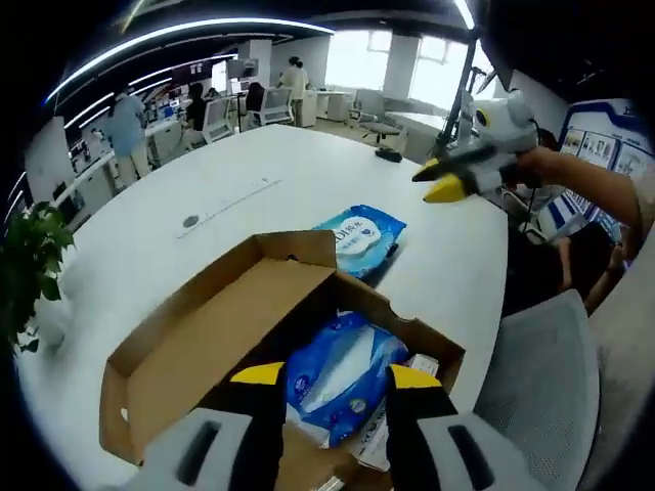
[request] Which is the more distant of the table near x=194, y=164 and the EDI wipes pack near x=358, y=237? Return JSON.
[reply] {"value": "table"}
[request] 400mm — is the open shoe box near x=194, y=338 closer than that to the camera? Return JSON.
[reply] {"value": true}
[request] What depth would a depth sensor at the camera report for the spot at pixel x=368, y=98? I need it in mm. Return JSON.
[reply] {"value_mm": 2590}
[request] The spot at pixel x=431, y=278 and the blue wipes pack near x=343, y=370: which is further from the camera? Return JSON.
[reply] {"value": "spot at pixel x=431, y=278"}
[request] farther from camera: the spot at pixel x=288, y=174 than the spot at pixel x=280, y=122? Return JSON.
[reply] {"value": false}
